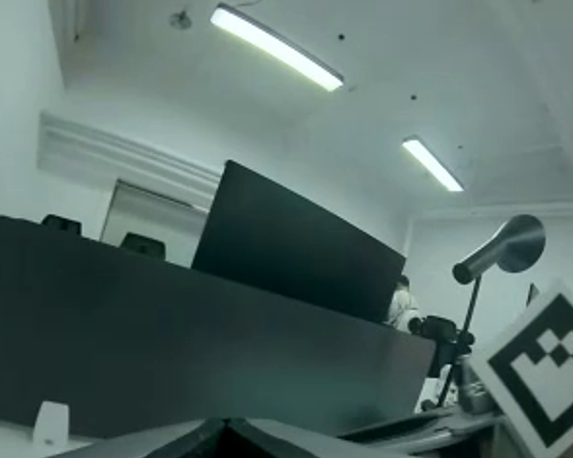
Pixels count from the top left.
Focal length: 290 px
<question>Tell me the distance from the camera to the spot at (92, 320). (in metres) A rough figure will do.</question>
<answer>around 0.3 metres</answer>
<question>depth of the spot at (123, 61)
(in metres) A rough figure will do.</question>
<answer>around 2.9 metres</answer>
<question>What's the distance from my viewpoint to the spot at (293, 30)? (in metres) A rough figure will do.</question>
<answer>around 2.7 metres</answer>
